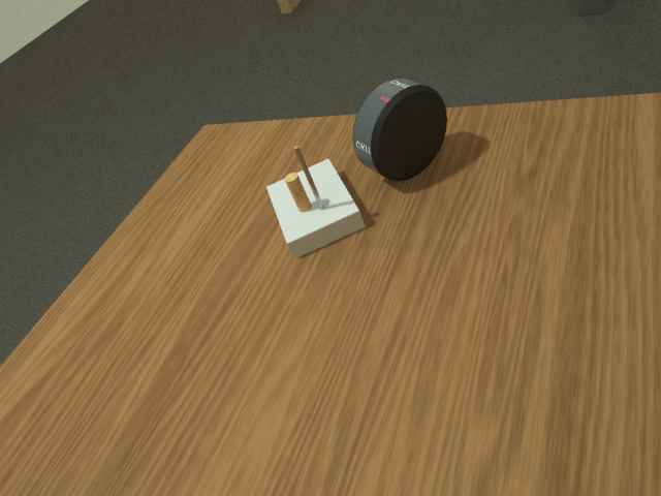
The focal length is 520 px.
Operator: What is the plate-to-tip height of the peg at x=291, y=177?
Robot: 3.5 cm
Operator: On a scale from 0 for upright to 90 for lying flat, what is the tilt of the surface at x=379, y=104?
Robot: 66 degrees
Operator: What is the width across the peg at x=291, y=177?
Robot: 1.2 cm
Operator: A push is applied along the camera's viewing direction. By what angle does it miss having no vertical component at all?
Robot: 41 degrees
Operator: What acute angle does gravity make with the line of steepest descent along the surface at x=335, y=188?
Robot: 90 degrees
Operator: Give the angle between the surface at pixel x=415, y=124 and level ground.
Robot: 90 degrees
